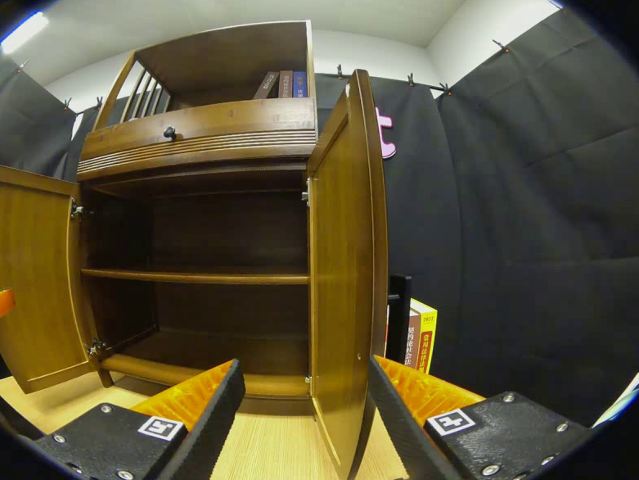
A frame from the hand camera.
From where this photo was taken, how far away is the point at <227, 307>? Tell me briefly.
About 81.0 cm.
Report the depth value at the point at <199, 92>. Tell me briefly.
Depth: 87.3 cm.
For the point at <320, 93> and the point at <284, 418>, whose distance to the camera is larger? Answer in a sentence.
I'd go with the point at <320, 93>.
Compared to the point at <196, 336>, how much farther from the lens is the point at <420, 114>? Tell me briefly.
31.1 cm, approximately.
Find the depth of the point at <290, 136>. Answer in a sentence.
The point at <290, 136> sits about 45.7 cm away.
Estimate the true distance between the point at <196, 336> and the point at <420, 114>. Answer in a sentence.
It comes to 145.5 cm.
